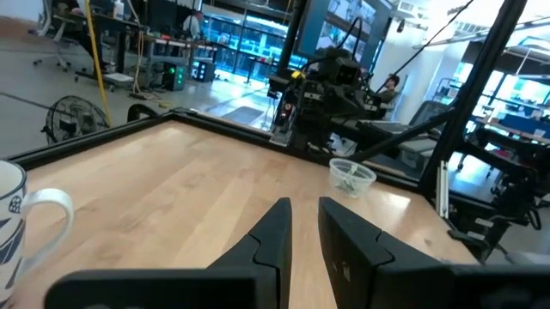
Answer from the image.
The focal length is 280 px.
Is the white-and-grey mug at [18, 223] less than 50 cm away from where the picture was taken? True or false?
True.

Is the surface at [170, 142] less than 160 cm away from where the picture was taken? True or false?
True.

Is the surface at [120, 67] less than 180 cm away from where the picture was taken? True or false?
False.

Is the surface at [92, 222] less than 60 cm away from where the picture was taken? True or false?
True.

